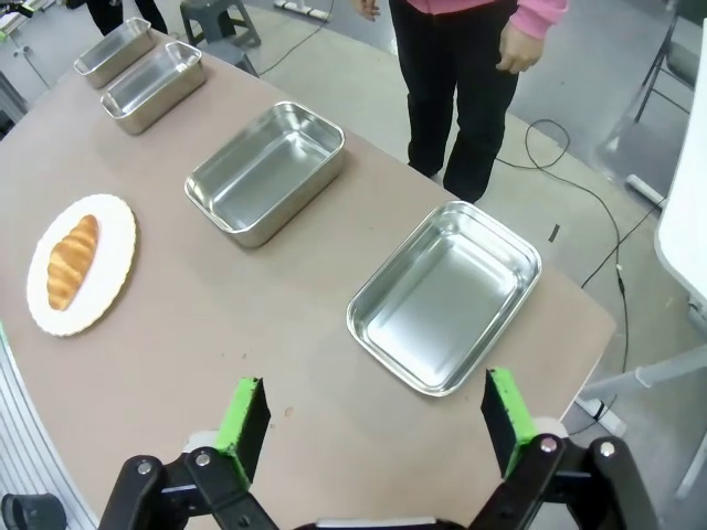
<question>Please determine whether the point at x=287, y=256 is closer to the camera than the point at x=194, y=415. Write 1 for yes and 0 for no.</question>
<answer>0</answer>
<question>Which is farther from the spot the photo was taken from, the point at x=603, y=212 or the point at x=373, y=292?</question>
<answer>That would be the point at x=603, y=212.</answer>
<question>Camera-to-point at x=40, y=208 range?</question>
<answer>Around 54.8 centimeters.</answer>
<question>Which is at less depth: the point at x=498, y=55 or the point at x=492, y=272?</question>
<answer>It's the point at x=492, y=272.</answer>
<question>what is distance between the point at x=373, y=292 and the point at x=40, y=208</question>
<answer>Around 61.6 centimeters.</answer>
